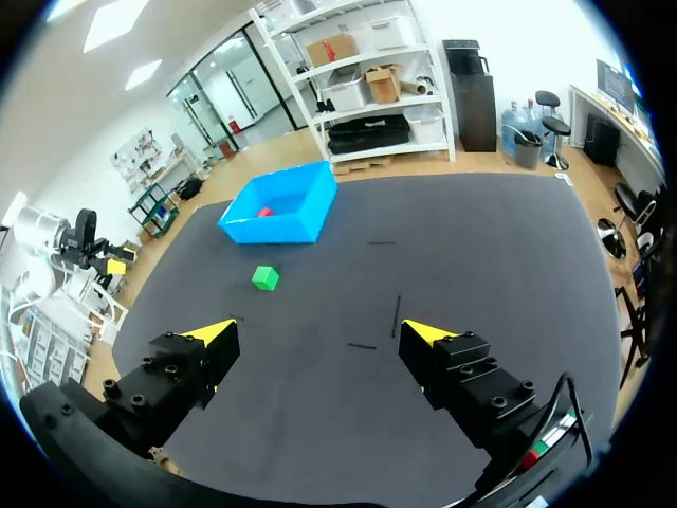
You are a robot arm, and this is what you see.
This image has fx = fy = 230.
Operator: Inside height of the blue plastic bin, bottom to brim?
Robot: Approximately 7.2 centimeters
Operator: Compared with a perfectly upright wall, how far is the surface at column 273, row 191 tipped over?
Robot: Approximately 7°
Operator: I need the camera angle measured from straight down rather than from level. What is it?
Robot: Approximately 44°
